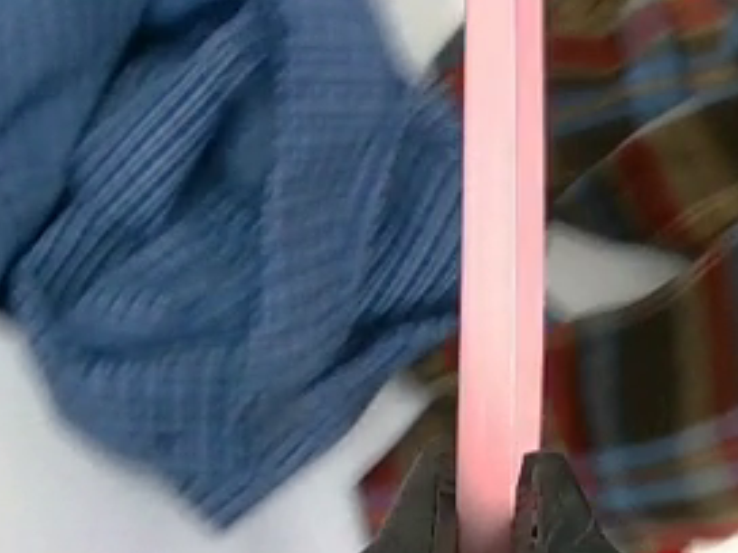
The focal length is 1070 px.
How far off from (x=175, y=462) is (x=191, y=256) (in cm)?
7.5

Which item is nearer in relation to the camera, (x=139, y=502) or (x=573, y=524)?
(x=573, y=524)

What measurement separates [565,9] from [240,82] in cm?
17.3

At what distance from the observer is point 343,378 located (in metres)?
0.36

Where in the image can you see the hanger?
(495, 71)

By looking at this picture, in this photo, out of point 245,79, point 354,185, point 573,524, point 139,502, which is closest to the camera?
point 573,524

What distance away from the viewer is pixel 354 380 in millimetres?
358

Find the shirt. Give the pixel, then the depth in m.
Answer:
(58, 14), 0.383 m

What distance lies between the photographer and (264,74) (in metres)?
0.38

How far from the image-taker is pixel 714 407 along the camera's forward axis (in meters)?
0.29

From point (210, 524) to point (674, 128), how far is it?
25.0cm

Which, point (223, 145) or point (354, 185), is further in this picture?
point (223, 145)

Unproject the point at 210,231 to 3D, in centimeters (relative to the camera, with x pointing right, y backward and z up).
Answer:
(-5.7, -39.7, 1.6)

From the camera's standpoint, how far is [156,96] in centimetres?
38.9

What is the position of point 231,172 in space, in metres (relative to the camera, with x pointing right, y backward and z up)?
(-0.049, -0.397, 0.038)

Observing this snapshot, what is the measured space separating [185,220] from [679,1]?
0.24 meters

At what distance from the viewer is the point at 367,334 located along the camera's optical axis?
357mm

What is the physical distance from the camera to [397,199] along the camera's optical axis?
36.2 cm

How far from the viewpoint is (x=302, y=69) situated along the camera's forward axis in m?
0.33
